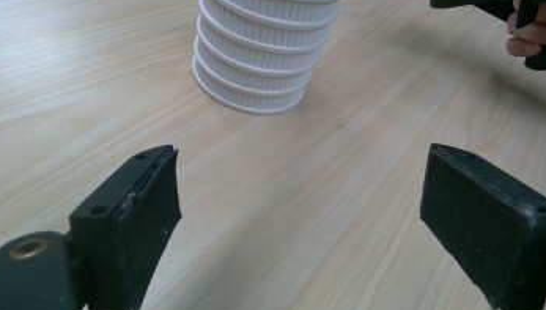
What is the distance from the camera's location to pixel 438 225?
9.2 cm

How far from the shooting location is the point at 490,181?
0.251ft

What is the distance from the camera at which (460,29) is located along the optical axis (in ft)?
1.345

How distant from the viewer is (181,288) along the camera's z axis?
0.135 metres

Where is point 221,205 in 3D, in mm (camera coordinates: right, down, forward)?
(-25, 24, 163)

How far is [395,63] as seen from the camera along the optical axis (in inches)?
11.92

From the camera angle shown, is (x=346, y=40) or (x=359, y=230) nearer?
(x=359, y=230)

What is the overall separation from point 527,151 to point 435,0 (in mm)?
138

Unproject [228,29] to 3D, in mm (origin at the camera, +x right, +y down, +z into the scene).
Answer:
(-23, -65, 173)

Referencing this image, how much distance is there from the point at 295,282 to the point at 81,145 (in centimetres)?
12.0

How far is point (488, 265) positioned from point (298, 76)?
14.6cm

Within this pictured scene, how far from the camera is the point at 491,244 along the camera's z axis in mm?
74

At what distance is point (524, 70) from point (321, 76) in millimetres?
277

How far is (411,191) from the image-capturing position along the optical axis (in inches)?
8.01

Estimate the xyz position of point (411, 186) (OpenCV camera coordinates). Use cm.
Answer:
(8.3, 1.9, 20.6)

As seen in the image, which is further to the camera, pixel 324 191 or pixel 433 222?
pixel 324 191

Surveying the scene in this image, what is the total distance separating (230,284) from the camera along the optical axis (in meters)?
0.141

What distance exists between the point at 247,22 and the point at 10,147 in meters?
0.126

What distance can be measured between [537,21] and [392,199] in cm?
21.1

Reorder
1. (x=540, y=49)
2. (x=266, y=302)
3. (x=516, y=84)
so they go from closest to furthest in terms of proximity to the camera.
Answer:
(x=266, y=302)
(x=540, y=49)
(x=516, y=84)

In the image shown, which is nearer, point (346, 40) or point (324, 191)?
point (324, 191)

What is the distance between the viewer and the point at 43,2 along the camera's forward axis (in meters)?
0.226

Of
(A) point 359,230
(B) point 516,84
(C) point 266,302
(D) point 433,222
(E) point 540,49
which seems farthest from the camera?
(B) point 516,84
